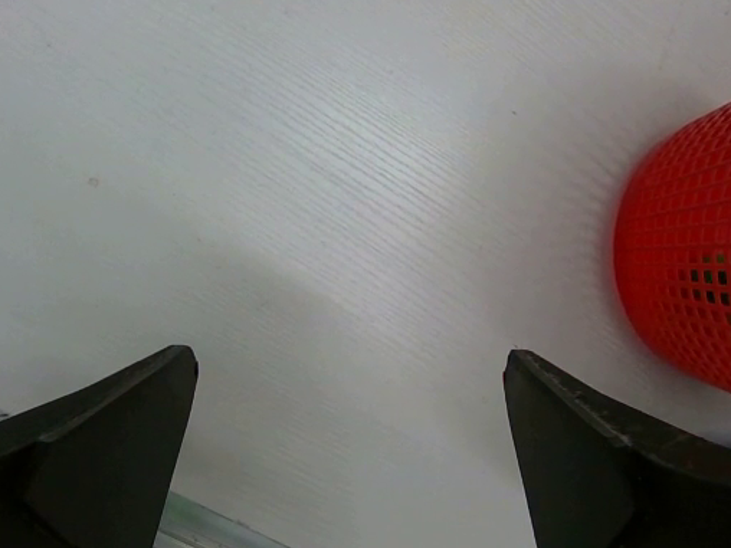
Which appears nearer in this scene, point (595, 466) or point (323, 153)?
point (595, 466)

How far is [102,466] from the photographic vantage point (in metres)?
0.100

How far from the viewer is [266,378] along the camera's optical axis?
1.041 feet

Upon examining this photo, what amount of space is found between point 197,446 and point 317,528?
85 mm

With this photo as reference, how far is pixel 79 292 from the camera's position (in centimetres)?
29.7

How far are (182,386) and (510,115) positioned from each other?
270mm

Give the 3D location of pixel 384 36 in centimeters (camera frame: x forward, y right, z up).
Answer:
(32.7, 1.1, 13.5)

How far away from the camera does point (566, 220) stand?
351mm

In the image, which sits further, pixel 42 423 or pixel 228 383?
pixel 228 383

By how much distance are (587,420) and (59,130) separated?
29.8cm

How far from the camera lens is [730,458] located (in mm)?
75

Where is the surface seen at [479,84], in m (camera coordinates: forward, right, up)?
(0.338, 0.068, 0.112)

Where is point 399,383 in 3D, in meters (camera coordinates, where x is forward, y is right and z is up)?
(0.333, 0.020, -0.065)

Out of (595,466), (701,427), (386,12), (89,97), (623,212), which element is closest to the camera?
(595,466)

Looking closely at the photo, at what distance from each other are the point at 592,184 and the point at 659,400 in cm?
15.0

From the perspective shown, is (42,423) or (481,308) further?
(481,308)

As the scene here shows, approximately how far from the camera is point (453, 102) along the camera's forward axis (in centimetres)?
33.5

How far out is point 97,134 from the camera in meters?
0.298

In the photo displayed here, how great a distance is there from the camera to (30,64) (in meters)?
0.291

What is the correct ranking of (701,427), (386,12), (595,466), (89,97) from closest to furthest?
1. (595,466)
2. (89,97)
3. (386,12)
4. (701,427)

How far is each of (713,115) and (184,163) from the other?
28.9 centimetres

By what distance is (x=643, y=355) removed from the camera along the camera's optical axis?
364 mm

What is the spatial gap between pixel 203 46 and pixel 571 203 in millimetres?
233
